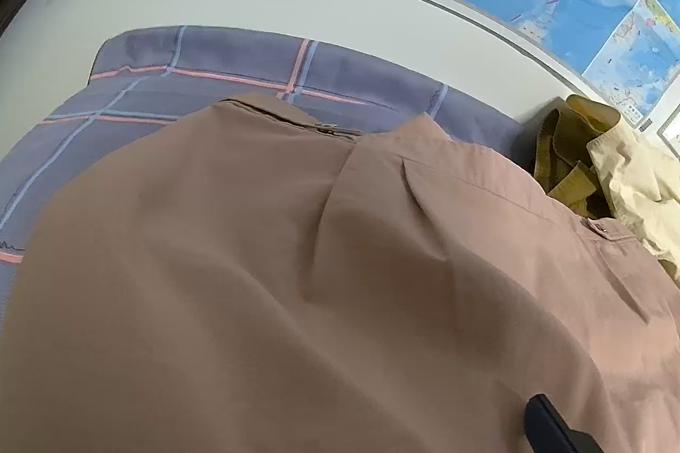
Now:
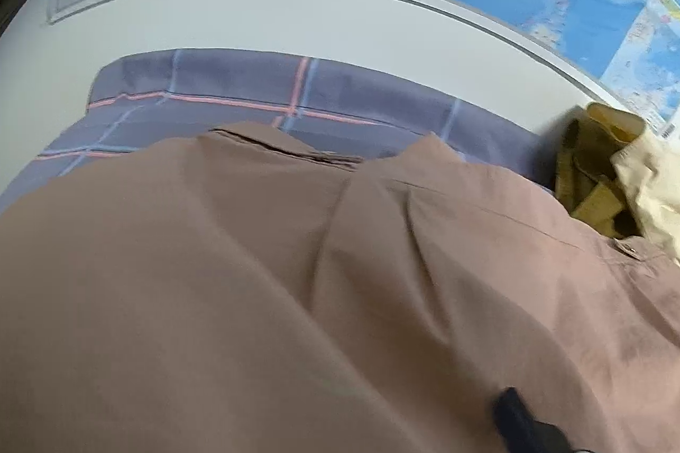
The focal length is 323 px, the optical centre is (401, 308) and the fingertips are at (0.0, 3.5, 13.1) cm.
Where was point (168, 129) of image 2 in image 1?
[176, 98]
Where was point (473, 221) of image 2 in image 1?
[458, 193]
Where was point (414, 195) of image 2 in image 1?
[408, 167]
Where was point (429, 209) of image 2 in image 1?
[421, 179]
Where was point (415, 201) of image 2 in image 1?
[410, 171]
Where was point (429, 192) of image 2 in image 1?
[420, 165]
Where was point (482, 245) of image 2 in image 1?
[466, 213]
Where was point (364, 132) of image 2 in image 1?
[358, 111]
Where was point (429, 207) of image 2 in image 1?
[421, 178]
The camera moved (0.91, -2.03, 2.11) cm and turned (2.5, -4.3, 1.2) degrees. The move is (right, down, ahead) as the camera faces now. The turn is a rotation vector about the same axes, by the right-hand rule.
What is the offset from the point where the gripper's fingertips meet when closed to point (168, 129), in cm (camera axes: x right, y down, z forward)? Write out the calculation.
Match in image 1: (176, 98)
Lens distortion: too large to triangulate
Estimated depth ~ 18.3 cm
Right of the camera ~ -19.2 cm
Down from the camera ~ -14.8 cm
From the fingertips = (right, down, depth) - fingertips = (-19.2, -14.8, 18.3) - (0.0, 3.5, 13.1) = (-19.2, -18.3, 5.2) cm
Would closing now pinch that exact spot? no
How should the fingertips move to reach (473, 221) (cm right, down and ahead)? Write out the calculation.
Match in image 1: (458, 193)
Lens distortion: too large to triangulate
Estimated depth ~ 14.6 cm
Right of the camera ~ 3.4 cm
Down from the camera ~ -4.1 cm
From the fingertips = (right, down, depth) - fingertips = (3.4, -4.1, 14.6) - (0.0, 3.5, 13.1) = (3.4, -7.6, 1.5) cm
Would closing now pinch that exact spot? no
